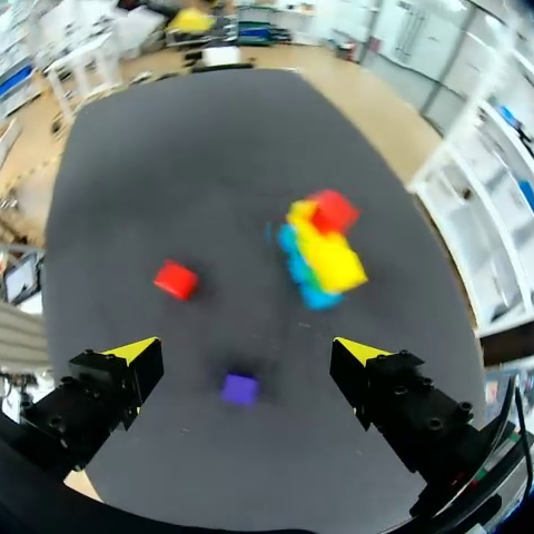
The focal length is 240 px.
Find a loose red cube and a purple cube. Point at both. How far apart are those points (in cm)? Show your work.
Loose red cube: at (176, 279), depth ≈ 24.5 cm
Purple cube: at (239, 387), depth ≈ 20.7 cm
Offset in the image plane ≈ 12.5 cm
Depth offset = 24.5 - 20.7 = 3.8 cm
Distance = sqrt(offset in the image plane^2 + depth offset^2) = sqrt(12.5^2 + 3.8^2) = 13.1 cm
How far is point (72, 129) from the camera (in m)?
0.378
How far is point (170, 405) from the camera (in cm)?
21.5
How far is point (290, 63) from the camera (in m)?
2.044
